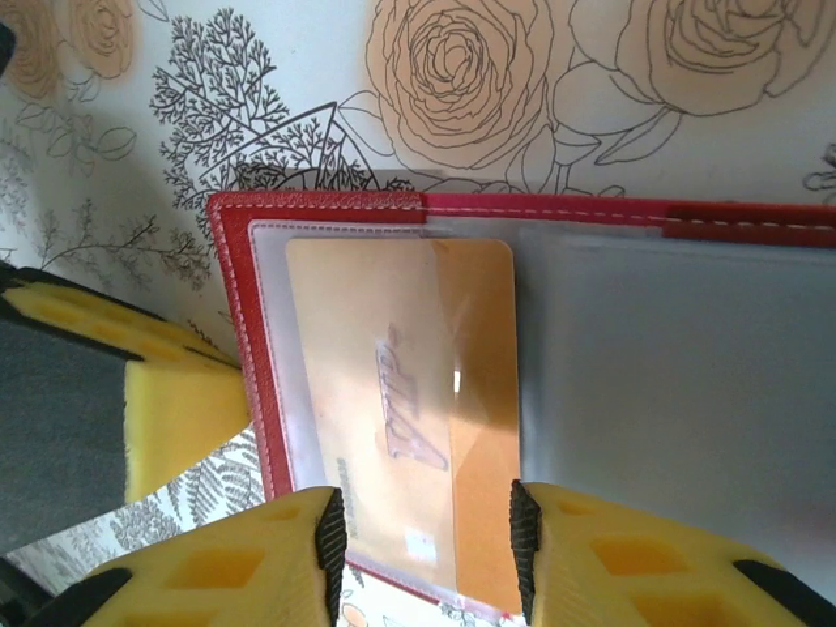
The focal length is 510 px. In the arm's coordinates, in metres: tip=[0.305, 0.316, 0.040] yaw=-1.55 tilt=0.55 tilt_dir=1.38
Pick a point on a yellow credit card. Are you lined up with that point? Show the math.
Yellow credit card: at (391, 379)
Going straight down, the gripper lands at: (469, 458)
Gap right in the image ≈ -0.019 m
Gap up in the image ≈ 0.014 m
Image right, in the arm's axes = (cos(yaw), sin(yaw)) = (cos(-1.55), sin(-1.55)) = (0.021, -1.000)
Image up, in the arm's axes = (-sin(yaw), cos(yaw)) = (1.000, 0.021)
Move = gap right × image right + gap up × image up = -0.019 × (0.021, -1.000) + 0.014 × (1.000, 0.021) = (0.014, 0.019) m
New position = tip + move = (0.305, 0.316) + (0.014, 0.019) = (0.319, 0.335) m
Length of the move = √(0.014² + 0.019²) = 0.024 m
Lined up (within 0.02 m)? 0.024 ≥ 0.02, so no
